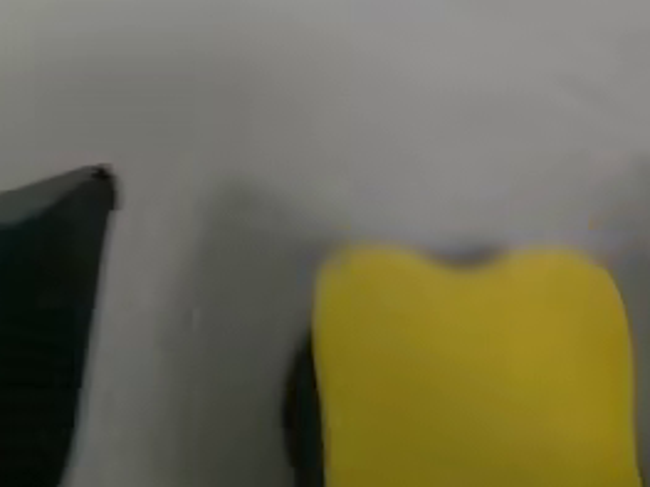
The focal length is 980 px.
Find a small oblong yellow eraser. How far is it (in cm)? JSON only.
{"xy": [483, 443], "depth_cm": 9.5}
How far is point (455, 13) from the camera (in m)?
0.128
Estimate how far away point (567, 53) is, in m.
0.127
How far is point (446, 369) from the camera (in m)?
0.097
